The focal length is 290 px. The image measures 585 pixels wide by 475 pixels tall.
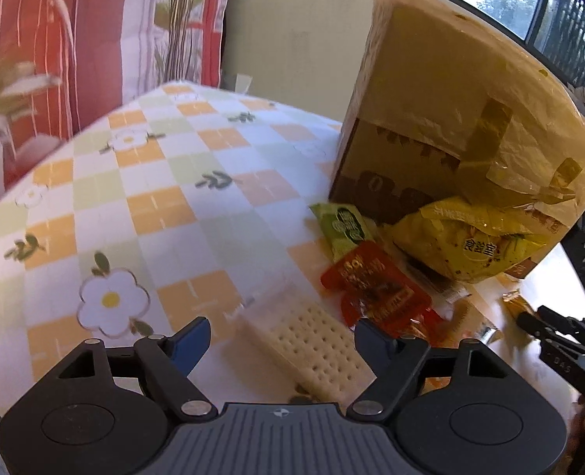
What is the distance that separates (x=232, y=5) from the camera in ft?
3.381

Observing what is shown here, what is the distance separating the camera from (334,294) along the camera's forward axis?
225 millimetres

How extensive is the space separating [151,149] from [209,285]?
204mm

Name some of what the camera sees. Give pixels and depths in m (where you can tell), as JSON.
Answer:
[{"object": "green packet", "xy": [345, 229], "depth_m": 0.256}, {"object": "cardboard box", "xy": [443, 118], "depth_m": 0.213}, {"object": "clear-wrapped cracker pack", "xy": [310, 348]}, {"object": "red packet", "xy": [377, 290], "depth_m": 0.221}, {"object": "small packet", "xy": [515, 303], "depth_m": 0.255}, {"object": "yellow chip bag", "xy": [470, 243], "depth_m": 0.197}]

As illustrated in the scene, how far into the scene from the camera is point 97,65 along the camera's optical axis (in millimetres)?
324

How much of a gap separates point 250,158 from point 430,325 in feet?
0.849

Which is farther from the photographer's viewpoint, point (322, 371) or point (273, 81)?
point (273, 81)

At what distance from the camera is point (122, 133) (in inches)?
12.81

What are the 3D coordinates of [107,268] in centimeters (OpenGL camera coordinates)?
(-14.1, -2.2, -19.2)

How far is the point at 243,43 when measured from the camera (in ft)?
3.842

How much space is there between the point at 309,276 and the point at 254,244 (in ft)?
0.171

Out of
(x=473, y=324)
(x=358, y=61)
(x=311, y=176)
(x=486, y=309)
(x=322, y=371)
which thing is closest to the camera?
(x=322, y=371)

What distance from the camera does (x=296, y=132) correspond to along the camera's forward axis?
1.347 ft

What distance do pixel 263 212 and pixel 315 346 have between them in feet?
0.467

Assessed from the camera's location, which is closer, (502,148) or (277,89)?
(502,148)

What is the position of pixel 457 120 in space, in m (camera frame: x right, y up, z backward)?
(0.141, 0.102, -0.209)

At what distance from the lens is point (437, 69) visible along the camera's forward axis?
18.6cm

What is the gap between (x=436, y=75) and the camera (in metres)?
0.190
